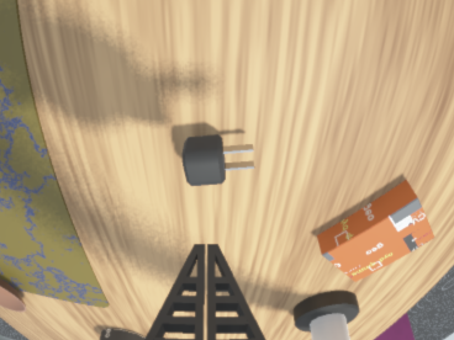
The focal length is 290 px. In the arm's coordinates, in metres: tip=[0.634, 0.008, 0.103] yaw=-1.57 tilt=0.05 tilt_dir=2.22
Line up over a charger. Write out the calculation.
Charger: at (210, 159)
Where the gripper would land: (210, 174)
Offset right in the picture ≈ 0.000 m
Offset up in the picture ≈ 0.010 m
Picture right, in the arm's axes = (cos(yaw), sin(yaw)) = (cos(-1.57), sin(-1.57)) = (0.001, -1.000)
Picture up, in the arm's axes = (-sin(yaw), cos(yaw)) = (1.000, 0.001)
Move = offset right · picture right + offset up · picture up = 0.000 · (0.001, -1.000) + 0.010 · (1.000, 0.001) = (0.010, 0.000) m
New position = tip + move = (0.634, 0.008) + (0.010, 0.000) = (0.644, 0.008) m
Length of the move = √(0.010² + 0.000²) = 0.010 m
Lined up before the move (within 0.02 m)? 0.010 < 0.02, so yes
